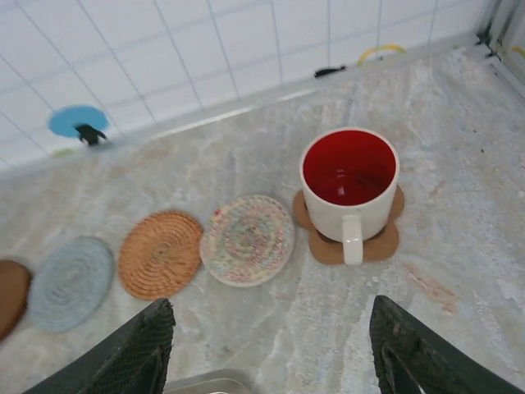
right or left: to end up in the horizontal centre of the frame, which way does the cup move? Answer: left
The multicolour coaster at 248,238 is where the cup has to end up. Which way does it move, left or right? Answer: left
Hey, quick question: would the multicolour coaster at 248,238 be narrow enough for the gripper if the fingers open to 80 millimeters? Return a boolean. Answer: false
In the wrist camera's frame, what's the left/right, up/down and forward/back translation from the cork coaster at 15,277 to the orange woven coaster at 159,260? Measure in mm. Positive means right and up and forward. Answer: [+185, +25, -23]
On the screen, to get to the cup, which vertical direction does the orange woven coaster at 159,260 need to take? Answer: up
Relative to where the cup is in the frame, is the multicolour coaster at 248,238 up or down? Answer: down
